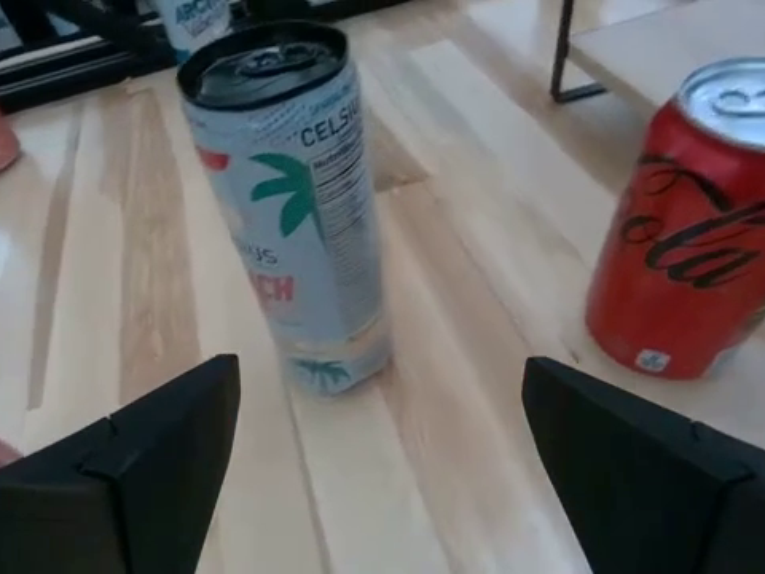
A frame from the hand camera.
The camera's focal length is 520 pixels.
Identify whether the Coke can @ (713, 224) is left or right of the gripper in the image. Right, I think.
